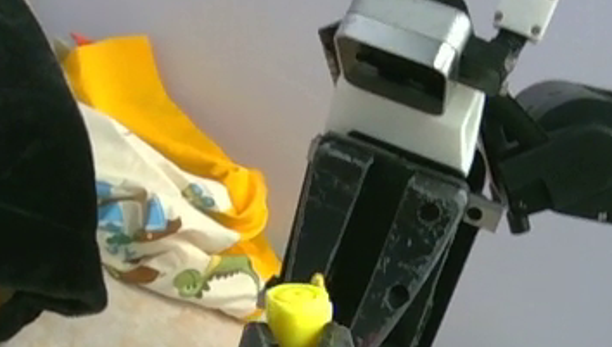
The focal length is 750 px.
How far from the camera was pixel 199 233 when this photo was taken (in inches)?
23.28

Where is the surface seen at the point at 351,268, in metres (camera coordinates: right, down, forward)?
(0.018, 0.038, 0.291)

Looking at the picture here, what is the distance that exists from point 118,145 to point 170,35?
28.2 centimetres

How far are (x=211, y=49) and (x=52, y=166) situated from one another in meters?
0.463

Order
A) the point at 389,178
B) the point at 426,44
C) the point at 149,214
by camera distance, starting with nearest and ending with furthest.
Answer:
the point at 426,44 < the point at 389,178 < the point at 149,214

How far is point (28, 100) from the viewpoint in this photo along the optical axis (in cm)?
37.0

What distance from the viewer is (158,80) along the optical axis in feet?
2.719

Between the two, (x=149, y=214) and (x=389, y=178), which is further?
(x=149, y=214)

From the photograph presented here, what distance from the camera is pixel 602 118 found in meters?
0.338

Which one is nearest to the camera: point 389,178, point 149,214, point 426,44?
point 426,44

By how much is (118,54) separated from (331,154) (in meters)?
0.562

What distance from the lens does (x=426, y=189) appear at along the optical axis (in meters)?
0.271

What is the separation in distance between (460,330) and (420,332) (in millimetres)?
494

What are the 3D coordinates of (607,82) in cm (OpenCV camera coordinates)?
(28.1, -8.4, 70.9)

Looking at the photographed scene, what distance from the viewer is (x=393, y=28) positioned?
0.255m

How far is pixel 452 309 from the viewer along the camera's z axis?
77.1cm

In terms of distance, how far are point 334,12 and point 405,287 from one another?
1.827ft

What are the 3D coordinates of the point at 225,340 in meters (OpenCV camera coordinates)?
(-0.068, 0.142, 0.622)

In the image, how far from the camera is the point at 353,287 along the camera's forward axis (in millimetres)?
290

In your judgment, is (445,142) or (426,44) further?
(445,142)

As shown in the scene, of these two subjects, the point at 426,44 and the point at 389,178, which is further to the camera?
the point at 389,178

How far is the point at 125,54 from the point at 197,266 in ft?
0.981

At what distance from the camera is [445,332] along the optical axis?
0.775 metres
